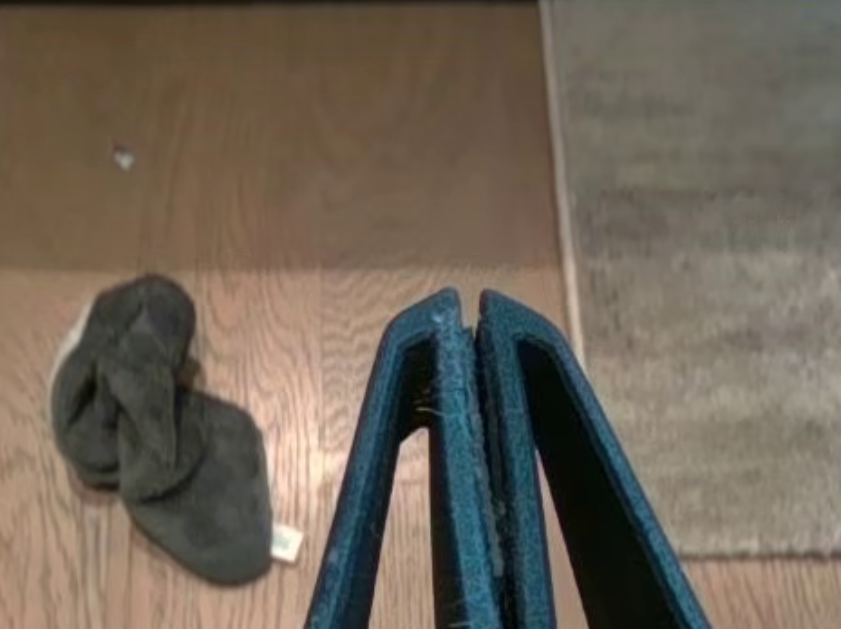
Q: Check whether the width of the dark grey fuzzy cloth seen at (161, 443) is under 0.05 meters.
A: no
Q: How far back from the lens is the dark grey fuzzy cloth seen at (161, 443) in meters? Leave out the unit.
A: 0.649
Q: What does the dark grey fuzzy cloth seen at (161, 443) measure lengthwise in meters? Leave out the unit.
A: 0.176
